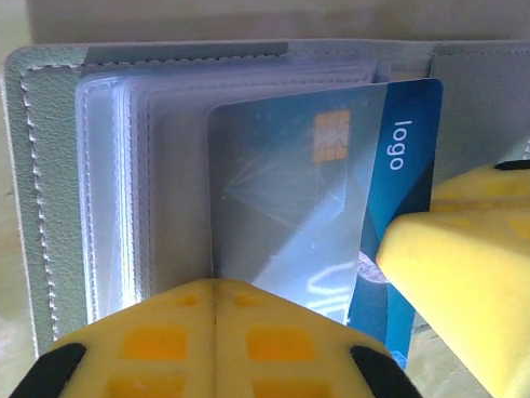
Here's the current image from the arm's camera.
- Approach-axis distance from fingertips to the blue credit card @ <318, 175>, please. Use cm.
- About 1.0cm
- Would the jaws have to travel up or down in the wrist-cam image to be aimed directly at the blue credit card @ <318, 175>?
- Up
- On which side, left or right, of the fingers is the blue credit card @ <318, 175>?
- Right
